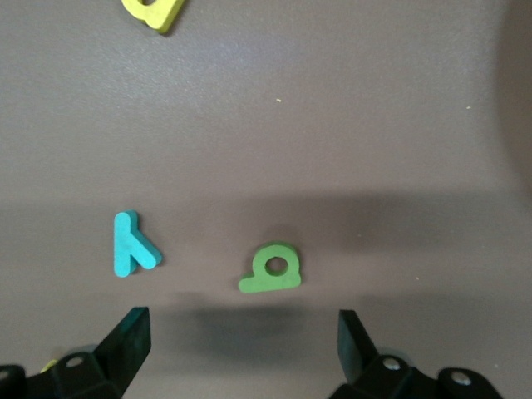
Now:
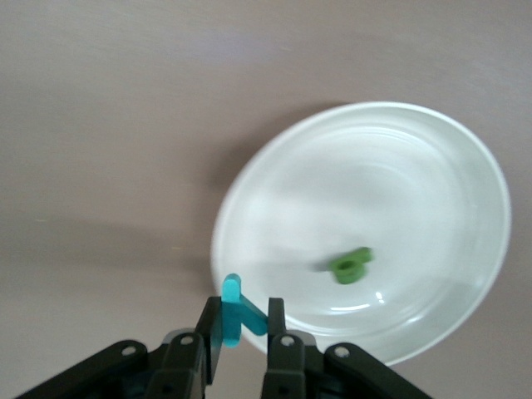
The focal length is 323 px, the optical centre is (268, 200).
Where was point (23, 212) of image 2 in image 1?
[258, 93]
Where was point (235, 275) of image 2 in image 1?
moved
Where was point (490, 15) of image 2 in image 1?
out of view
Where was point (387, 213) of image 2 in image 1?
out of view
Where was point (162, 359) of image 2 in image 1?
on the gripper
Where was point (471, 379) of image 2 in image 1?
out of view
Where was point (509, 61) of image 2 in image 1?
out of view
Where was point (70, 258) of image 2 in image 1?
[319, 154]
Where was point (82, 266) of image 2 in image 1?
[336, 163]
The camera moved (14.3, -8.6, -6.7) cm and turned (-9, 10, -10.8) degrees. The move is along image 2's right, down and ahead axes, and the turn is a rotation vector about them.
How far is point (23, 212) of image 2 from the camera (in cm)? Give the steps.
Same point in image 1: (258, 93)
Lens distortion: small
Without the rotation = (258, 93) rotated by (9, -10, 10.8) degrees = (226, 25)
Shift in x = 226 - 23 = 203 px
Pixels from centre = 226 - 268 = -42 px
Depth = (focal length · move right - pixels from centre · move ahead) / shift = (323 · 14.3 - (-42) · (-6.7)) / 203 = (4618.9 - 281.4) / 203 = 4337.5 / 203 = 21.4 cm
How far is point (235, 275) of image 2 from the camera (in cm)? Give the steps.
Same point in image 1: it moved, so can't triangulate
Depth ≈ 15.6 cm
